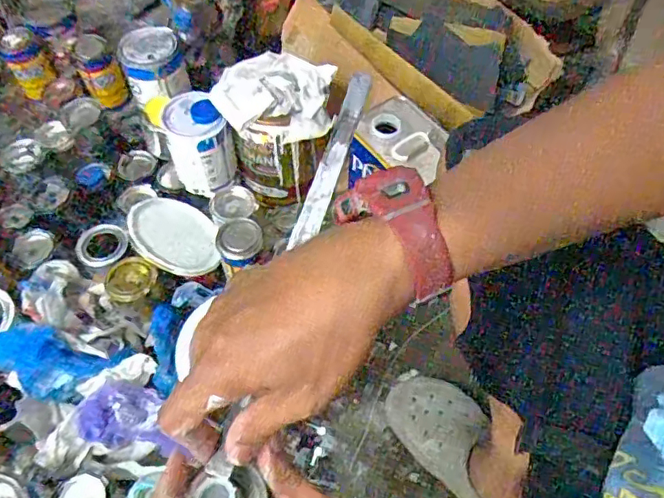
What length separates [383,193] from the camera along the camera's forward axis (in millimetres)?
284

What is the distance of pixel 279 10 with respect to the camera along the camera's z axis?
100.5cm

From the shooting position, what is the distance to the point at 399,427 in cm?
78.4

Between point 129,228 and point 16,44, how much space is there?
20.00 inches

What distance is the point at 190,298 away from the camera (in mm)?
841

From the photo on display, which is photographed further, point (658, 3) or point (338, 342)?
point (658, 3)

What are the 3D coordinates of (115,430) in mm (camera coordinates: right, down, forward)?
(-287, 241, 729)

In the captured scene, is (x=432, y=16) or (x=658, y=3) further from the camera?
(x=432, y=16)

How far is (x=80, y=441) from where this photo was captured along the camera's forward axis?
743mm

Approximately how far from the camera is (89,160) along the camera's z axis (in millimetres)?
955

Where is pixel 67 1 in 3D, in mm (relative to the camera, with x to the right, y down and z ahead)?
(-568, -533, 1186)

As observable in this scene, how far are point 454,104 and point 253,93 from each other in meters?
0.314

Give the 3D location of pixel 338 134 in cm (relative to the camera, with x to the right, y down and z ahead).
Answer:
(0.5, -8.0, 38.6)

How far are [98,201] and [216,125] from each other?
0.852ft

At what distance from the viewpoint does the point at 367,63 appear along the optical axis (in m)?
0.921

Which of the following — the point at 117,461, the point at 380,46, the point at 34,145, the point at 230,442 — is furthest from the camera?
the point at 34,145

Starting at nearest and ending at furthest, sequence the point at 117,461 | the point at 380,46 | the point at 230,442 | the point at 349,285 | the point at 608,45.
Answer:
the point at 349,285 < the point at 230,442 < the point at 117,461 < the point at 380,46 < the point at 608,45

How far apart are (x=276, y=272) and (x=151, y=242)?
583 mm

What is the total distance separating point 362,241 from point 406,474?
0.613m

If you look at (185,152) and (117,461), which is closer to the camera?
(117,461)

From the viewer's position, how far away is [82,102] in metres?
0.956

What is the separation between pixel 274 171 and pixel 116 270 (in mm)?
296

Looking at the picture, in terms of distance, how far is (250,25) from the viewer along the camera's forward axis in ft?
3.373
